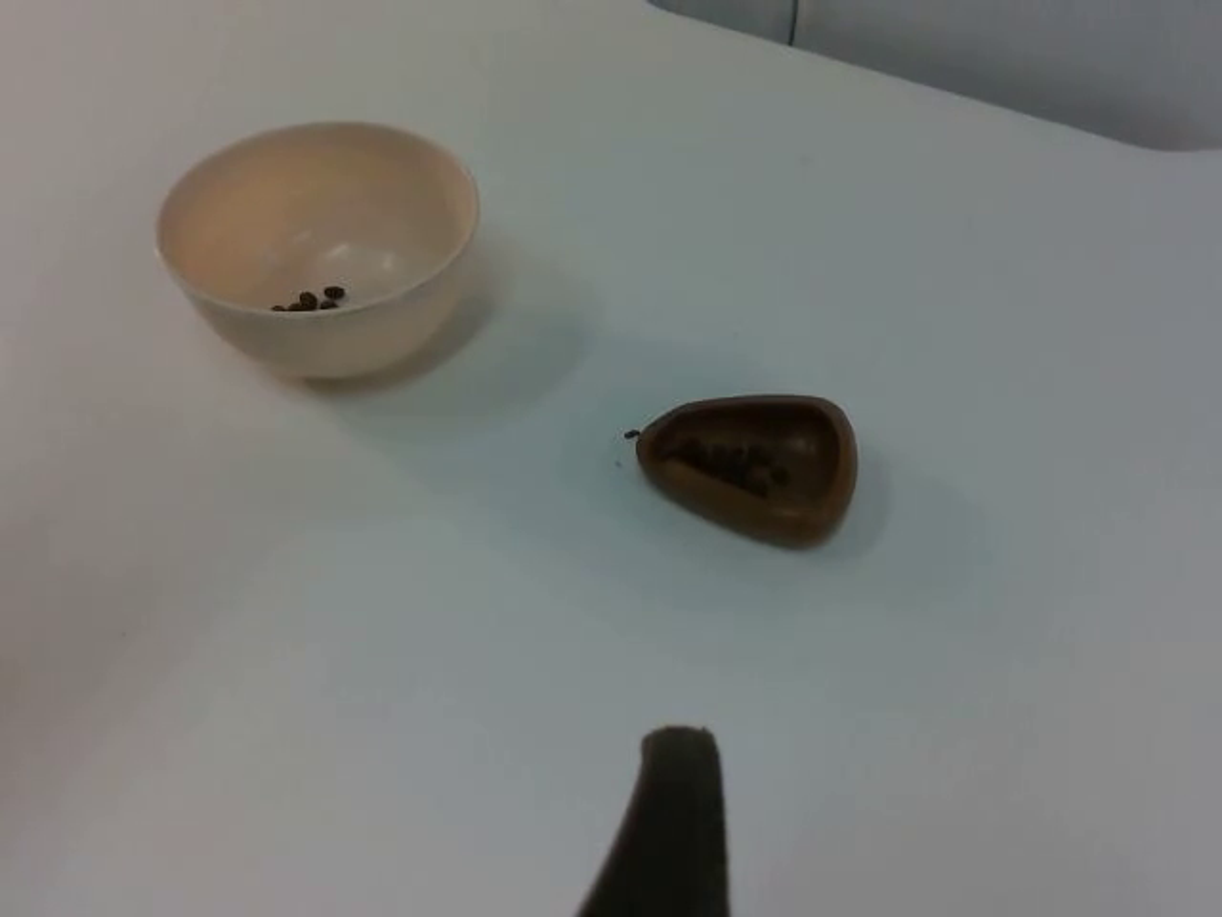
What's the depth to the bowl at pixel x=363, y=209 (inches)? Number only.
23.4
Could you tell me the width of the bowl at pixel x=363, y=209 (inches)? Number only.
5.3
